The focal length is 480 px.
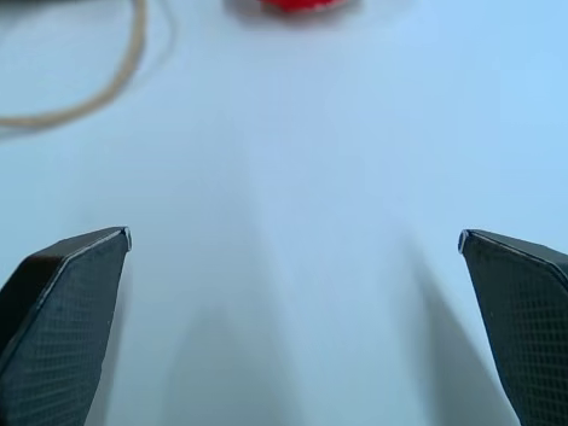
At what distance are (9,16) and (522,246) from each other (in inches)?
8.01

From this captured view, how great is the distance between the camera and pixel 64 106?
0.518 feet

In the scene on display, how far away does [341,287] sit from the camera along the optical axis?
0.121m

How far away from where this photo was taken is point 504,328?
0.087m

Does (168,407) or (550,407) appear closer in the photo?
(550,407)

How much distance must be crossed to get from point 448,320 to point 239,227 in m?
0.058

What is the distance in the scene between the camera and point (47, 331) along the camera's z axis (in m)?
0.064

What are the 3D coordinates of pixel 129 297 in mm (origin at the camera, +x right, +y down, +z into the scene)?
(-39, 21, 118)

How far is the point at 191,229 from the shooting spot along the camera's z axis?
131 mm

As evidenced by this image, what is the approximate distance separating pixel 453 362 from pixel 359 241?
0.037m

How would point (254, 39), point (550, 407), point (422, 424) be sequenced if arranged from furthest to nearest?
point (254, 39), point (422, 424), point (550, 407)

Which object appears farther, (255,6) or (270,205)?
(255,6)

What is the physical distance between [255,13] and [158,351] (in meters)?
0.146

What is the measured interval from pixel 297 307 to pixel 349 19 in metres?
0.133

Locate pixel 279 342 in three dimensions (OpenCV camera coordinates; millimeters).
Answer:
(-1, 30, 113)

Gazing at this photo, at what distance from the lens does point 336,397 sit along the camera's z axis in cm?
10.6

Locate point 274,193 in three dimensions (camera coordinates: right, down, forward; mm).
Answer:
(-3, -6, 139)

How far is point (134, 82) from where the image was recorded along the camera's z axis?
0.168m

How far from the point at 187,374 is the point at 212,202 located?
49 millimetres

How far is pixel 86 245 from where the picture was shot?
0.267 ft

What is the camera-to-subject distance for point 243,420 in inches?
4.04

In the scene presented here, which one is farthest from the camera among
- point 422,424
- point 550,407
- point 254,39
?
point 254,39

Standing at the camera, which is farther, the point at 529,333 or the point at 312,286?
the point at 312,286
